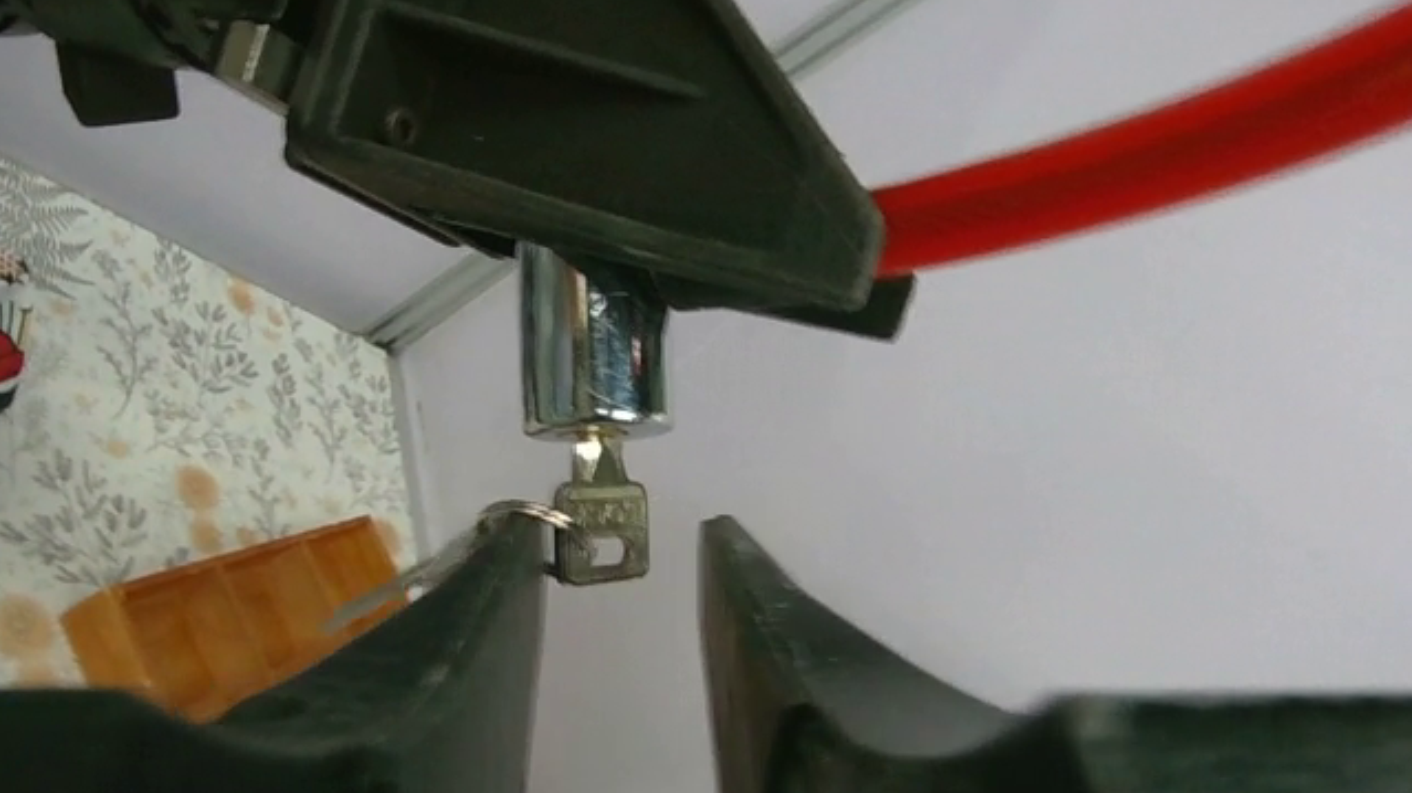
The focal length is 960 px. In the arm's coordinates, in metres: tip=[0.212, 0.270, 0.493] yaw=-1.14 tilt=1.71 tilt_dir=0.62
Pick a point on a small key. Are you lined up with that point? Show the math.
Small key: pixel (599, 495)
Spot straight below the gripper: (620, 534)
Error right in the picture: about -0.009 m
Error up in the picture: about 0.000 m
Picture right, in the arm's axes = (cos(yaw), sin(yaw)) = (cos(-1.14), sin(-1.14)) = (0.418, -0.909)
Picture up, in the arm's axes = (-sin(yaw), cos(yaw)) = (0.909, 0.418)
Move = error right * picture right + error up * picture up = -0.009 * (0.418, -0.909) + 0.000 * (0.909, 0.418) = (-0.004, 0.008) m
New position = tip + move = (0.212, 0.270) + (-0.004, 0.008) = (0.208, 0.278) m
Distance to move = sqrt((-0.004)^2 + 0.008^2) = 0.009 m
Lined up (within 0.02 m)? 0.009 < 0.02, so yes
